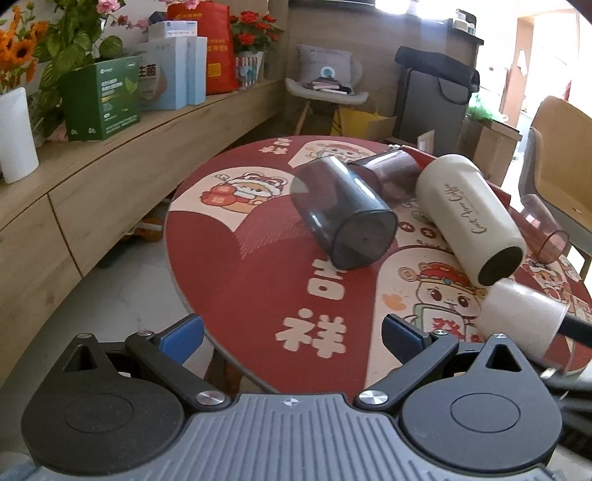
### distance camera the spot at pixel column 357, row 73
It's 1.47m away.

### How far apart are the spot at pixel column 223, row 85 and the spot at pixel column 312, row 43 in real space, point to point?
I'd say 1.05m.

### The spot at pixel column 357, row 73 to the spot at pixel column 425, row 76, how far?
0.44m

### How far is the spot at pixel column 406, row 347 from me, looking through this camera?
Somewhere near 0.11m.

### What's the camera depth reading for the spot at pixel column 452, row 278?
The camera is 0.24m from the spot at pixel column 452, row 278.

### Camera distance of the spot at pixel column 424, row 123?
Approximately 1.47m.

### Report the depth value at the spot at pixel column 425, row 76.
I'd estimate 1.29m.

